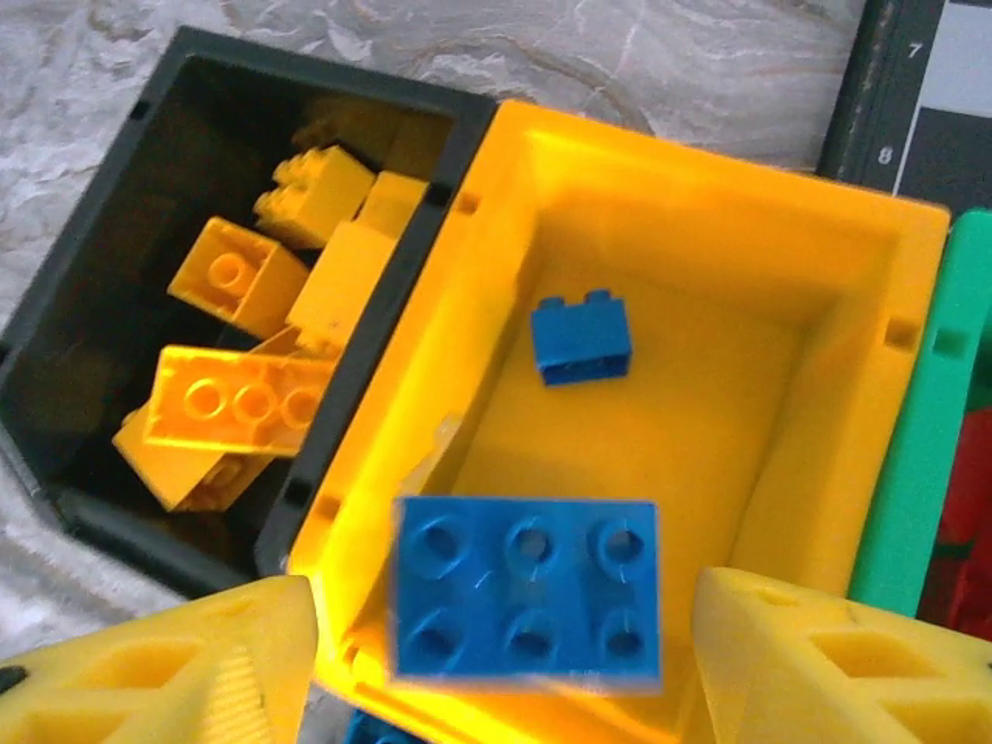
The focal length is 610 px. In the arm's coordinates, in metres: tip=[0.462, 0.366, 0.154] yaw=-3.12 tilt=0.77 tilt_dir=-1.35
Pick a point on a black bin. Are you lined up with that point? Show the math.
Black bin: pixel (93, 310)
Where the gripper would land if it went straight down: (504, 601)
Offset right in the image ≈ -0.150 m
Offset up in the image ≈ 0.089 m
Image right, in the arm's axes = (cos(yaw), sin(yaw)) = (cos(-3.12), sin(-3.12)) = (-1.000, -0.022)
Image up, in the arm's axes = (-sin(yaw), cos(yaw)) = (0.022, -1.000)
Move = offset right × image right + offset up × image up = -0.150 × (-1.000, -0.022) + 0.089 × (0.022, -1.000) = (0.152, -0.086) m
Target = tip + move = (0.462, 0.366) + (0.152, -0.086) = (0.614, 0.280) m
Length of the move = √(0.152² + (-0.086)²) = 0.175 m
Lined up (within 0.02 m)? 0.175 ≥ 0.02, so no
